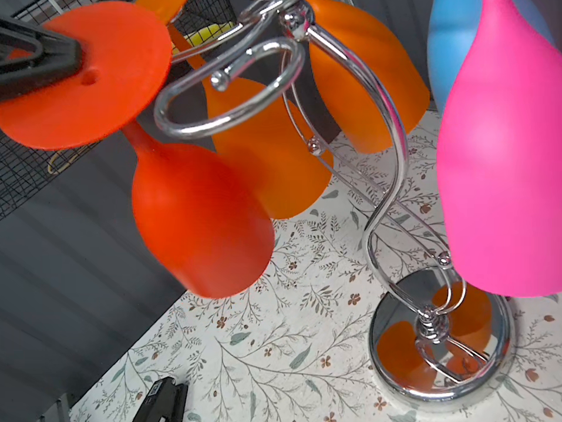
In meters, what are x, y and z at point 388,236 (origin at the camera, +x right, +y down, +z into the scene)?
(0.145, 0.033, 0.512)

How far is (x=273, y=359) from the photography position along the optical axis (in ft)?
1.569

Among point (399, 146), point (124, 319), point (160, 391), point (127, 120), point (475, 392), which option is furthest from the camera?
point (124, 319)

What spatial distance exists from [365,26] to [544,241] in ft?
0.686

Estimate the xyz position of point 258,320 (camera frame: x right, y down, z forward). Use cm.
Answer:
(-2.8, 14.0, 53.9)

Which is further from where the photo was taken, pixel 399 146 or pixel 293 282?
pixel 293 282

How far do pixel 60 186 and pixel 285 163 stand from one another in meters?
0.407

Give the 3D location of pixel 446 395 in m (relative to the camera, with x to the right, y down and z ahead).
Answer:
(0.145, 0.151, 0.317)

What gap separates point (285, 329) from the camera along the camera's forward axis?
501 millimetres

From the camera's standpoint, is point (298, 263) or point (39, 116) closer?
point (39, 116)

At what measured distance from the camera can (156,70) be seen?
175 mm

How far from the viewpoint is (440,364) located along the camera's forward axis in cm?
33.4

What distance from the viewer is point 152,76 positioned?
0.572ft

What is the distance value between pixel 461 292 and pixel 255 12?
0.301 metres

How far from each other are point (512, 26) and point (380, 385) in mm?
331

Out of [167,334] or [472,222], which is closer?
[472,222]

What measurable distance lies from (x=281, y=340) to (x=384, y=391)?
0.517ft

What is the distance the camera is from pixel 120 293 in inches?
26.60

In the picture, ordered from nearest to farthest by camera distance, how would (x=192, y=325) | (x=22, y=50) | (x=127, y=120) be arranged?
(x=127, y=120) < (x=22, y=50) < (x=192, y=325)

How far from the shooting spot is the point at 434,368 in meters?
0.334

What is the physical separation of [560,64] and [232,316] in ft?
1.638

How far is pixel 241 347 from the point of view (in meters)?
0.522

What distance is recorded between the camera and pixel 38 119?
17.5cm
